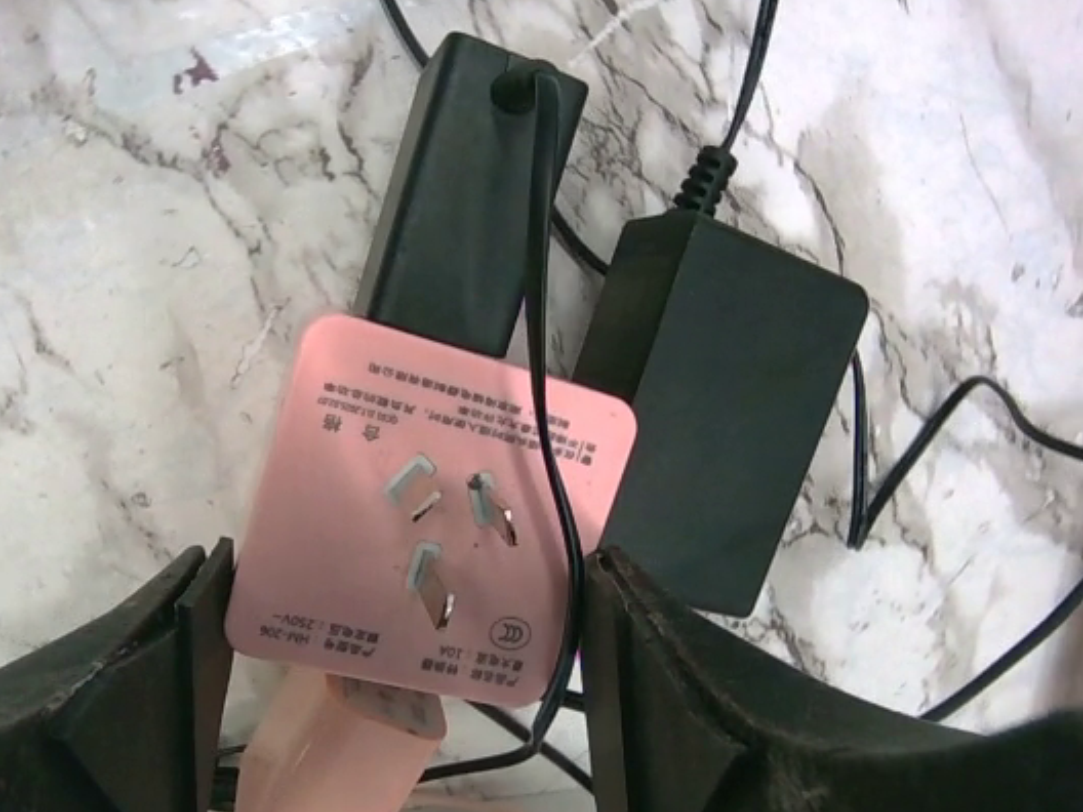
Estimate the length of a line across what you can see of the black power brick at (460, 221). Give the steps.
Actual size ≈ 4.8 cm
Opposite edges: (428, 337), (508, 52)
Size in pixels = √((508 - 428)² + (337 - 52)²) = 296 px
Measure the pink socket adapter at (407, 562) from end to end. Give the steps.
Actual size ≈ 5.8 cm
Opposite edges: (381, 682), (455, 350)
Size in pixels = √((455 - 381)² + (682 - 350)²) = 340 px
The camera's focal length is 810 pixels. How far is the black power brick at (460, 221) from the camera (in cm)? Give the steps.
Distance from the camera = focal length × actual size / size in pixels = 810 × 4.8 / 296 = 13.1 cm
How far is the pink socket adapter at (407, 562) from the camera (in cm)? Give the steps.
Distance from the camera = focal length × actual size / size in pixels = 810 × 5.8 / 340 = 13.8 cm
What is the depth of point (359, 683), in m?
0.151
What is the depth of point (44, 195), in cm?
16.5
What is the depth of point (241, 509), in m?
0.189
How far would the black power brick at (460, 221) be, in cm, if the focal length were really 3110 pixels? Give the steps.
Distance from the camera = focal length × actual size / size in pixels = 3110 × 4.8 / 296 = 50.4 cm
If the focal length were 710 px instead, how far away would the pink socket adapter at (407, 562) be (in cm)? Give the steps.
Distance from the camera = focal length × actual size / size in pixels = 710 × 5.8 / 340 = 12.1 cm
